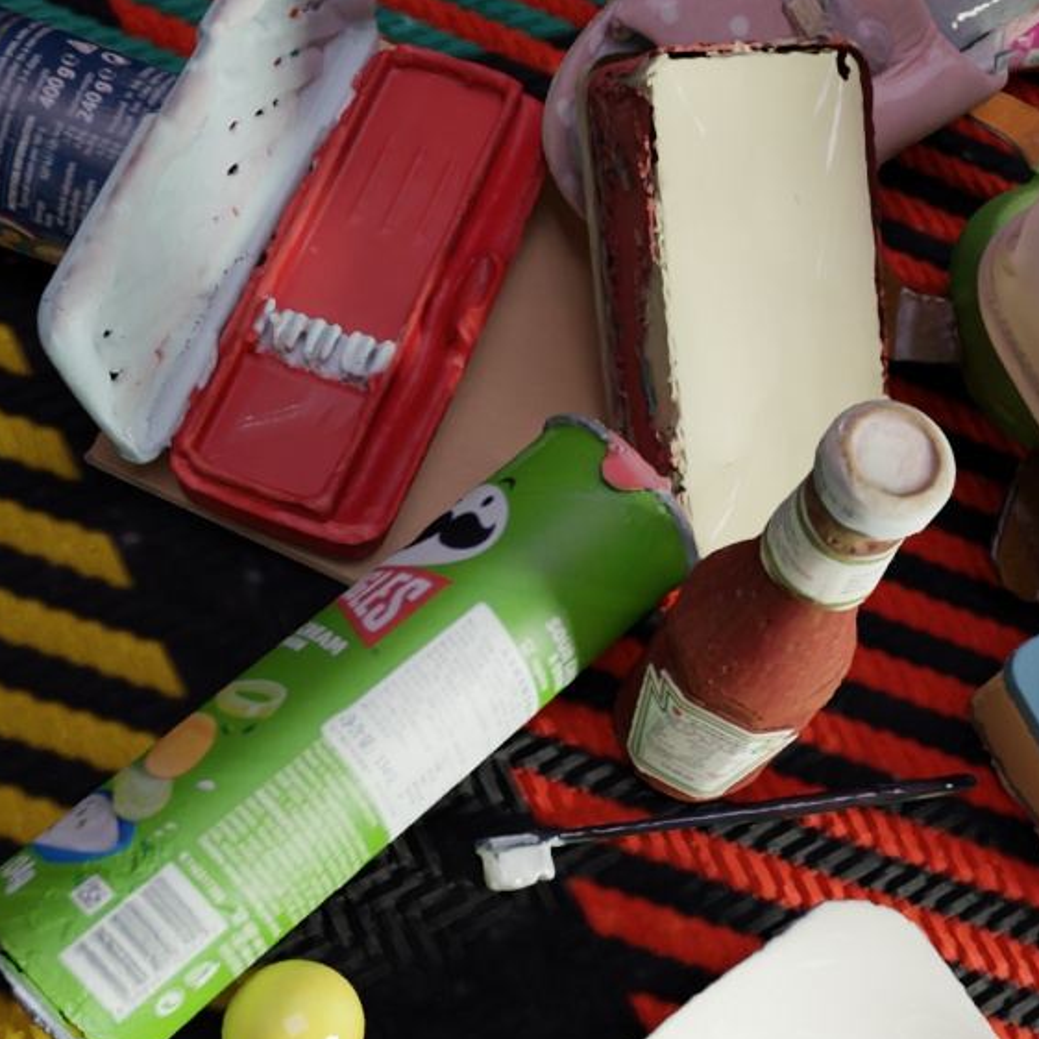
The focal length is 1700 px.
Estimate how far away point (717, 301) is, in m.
0.53
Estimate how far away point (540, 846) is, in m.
0.57
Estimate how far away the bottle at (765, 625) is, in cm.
50.2
